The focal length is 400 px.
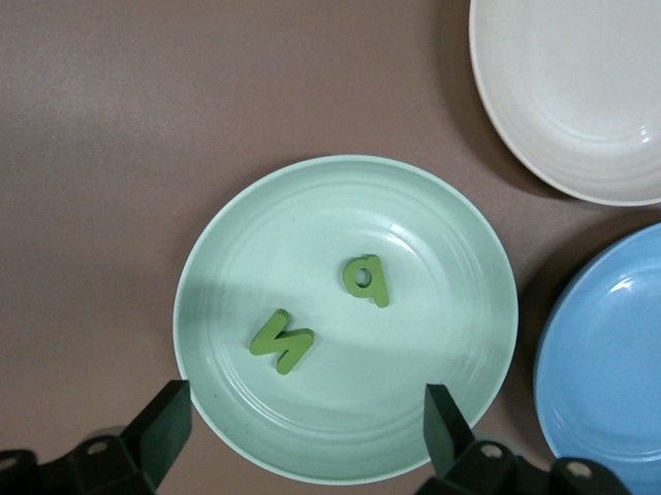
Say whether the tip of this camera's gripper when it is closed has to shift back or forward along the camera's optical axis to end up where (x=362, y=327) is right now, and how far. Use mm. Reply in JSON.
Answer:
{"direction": "forward", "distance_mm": 86}

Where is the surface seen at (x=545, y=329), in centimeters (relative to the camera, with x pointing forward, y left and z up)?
(24.3, -12.9, -4.7)

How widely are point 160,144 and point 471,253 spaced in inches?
7.50

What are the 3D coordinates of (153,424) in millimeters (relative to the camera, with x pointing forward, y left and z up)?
(120, 54, -52)

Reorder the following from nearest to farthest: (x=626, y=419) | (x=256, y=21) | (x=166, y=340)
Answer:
1. (x=256, y=21)
2. (x=166, y=340)
3. (x=626, y=419)

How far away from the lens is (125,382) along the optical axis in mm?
250

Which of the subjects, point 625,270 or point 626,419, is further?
point 626,419

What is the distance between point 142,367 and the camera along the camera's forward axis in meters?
0.25

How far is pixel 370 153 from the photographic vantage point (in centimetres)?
23.8

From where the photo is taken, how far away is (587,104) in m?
0.24

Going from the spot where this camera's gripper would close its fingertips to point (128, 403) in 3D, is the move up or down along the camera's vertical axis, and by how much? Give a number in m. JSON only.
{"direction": "down", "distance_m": 0.034}

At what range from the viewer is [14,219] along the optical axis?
8.98 inches

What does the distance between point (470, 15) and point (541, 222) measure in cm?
12.9

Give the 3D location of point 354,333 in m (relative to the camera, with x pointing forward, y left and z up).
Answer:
(0.251, -0.013, -0.051)

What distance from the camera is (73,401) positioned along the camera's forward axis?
0.25 meters

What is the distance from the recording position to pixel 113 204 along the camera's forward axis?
0.23m

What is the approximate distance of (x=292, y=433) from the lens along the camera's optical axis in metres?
0.25

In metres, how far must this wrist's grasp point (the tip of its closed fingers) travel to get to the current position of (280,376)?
0.09

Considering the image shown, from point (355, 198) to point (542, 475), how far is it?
0.16 meters

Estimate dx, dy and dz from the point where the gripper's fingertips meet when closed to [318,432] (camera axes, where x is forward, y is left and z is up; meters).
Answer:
(0.090, -0.001, -0.053)

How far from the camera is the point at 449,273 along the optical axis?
245mm

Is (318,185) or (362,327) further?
(362,327)

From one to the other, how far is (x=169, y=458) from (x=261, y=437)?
120 millimetres

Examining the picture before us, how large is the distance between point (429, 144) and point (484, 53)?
0.06 metres

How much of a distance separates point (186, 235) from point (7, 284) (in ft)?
0.36

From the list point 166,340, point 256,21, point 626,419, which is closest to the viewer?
point 256,21

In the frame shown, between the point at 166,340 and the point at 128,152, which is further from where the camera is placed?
the point at 166,340
